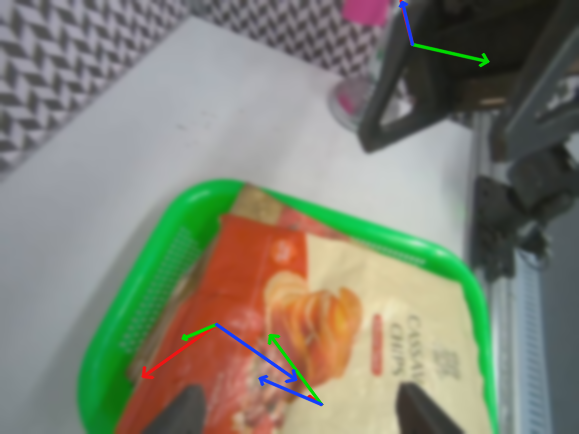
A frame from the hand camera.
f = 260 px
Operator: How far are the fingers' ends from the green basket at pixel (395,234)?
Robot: 25.7 cm
